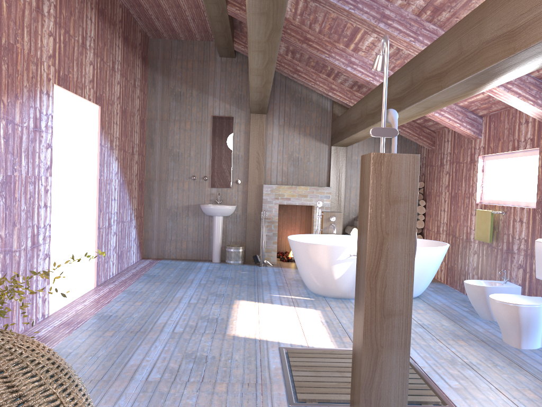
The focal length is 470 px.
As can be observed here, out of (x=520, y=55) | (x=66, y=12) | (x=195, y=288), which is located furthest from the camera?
(x=195, y=288)

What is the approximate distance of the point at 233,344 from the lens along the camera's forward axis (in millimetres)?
3767

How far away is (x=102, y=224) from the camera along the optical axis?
578 cm

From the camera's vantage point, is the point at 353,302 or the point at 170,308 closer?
the point at 170,308

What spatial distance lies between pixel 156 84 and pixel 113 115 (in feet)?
6.34

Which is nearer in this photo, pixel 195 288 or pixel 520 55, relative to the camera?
pixel 520 55

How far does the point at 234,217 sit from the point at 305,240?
6.51ft

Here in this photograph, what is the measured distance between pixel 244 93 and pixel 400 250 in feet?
19.2

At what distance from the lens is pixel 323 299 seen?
5.43 metres

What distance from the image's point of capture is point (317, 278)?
17.7ft

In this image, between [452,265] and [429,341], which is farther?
[452,265]

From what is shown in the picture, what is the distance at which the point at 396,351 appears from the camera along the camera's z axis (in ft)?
8.17

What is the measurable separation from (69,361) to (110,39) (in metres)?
4.07

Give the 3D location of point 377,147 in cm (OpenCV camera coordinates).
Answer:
(179, -95, 794)

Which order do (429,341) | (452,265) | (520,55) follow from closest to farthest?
1. (520,55)
2. (429,341)
3. (452,265)

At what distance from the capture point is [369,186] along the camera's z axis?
247 centimetres

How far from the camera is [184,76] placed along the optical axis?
7.77 m

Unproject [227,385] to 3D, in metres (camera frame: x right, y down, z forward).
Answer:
(-0.28, 1.16, 3.01)

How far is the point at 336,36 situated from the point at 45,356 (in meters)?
4.81

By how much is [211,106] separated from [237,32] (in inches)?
51.2

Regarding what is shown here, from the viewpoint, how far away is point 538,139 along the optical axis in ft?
14.8

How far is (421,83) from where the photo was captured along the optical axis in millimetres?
3640

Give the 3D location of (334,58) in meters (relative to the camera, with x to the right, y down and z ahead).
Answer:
(0.76, -1.74, 5.63)
